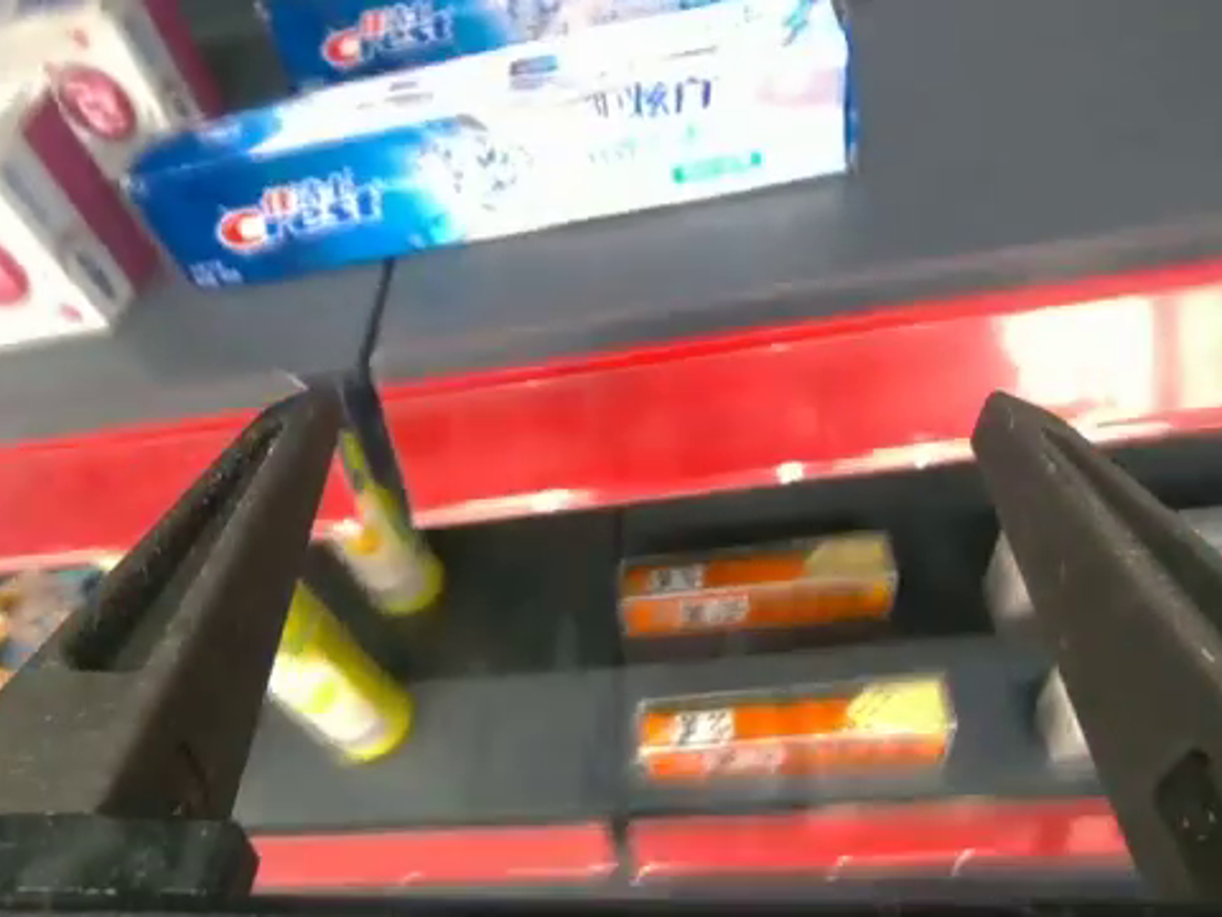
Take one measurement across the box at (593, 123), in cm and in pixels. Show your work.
True size ≈ 19.8 cm
Edges: (143, 211), (845, 75)
Apparent size = sqrt((845 - 143)^2 + (211 - 75)^2) = 715 px
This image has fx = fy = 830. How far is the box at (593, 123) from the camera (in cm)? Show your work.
Distance = focal length * true size / apparent size = 830 * 19.8 / 715 = 23.0 cm
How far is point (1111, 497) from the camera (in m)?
0.10
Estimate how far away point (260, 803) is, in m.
0.59
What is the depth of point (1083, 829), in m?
0.50
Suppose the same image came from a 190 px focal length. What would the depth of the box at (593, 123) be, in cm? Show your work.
Distance = focal length * true size / apparent size = 190 * 19.8 / 715 = 5.3 cm
